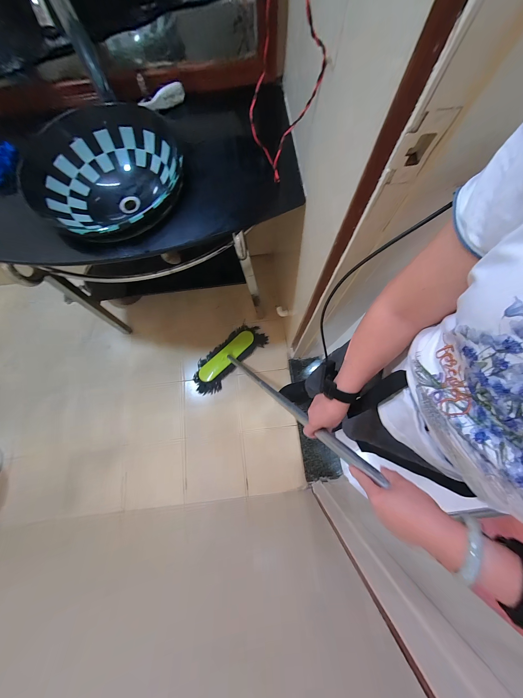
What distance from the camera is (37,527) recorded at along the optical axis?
107.3 cm

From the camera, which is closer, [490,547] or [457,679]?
[490,547]

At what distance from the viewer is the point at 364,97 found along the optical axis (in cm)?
39.0

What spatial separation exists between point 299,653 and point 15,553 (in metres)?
1.37

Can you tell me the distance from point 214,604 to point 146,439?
73.8 centimetres

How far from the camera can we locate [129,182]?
1.937ft

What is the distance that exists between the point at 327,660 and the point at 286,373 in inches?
37.33

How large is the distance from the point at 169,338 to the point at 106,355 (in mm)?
387

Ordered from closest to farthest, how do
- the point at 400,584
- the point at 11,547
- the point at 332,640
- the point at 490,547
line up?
the point at 490,547 < the point at 400,584 < the point at 332,640 < the point at 11,547

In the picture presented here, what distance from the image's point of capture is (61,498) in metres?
1.10

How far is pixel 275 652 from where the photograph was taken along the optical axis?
53.1cm

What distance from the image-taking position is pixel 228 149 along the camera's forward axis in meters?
0.78

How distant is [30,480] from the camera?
1140mm

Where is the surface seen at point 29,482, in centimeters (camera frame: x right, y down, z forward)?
(-118.0, 68.1, 113.9)

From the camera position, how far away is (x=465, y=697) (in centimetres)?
27.5

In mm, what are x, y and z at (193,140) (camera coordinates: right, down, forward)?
(-217, -665, 714)

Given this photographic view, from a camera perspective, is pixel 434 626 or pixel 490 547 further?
pixel 434 626

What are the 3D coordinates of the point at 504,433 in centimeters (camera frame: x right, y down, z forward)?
(19.7, 6.9, 18.1)

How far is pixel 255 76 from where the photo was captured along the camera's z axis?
2.013 ft

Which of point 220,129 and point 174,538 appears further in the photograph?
point 174,538

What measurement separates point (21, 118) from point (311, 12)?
87.7cm

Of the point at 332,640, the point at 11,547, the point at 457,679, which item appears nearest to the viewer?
the point at 457,679

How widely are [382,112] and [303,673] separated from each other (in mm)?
1141
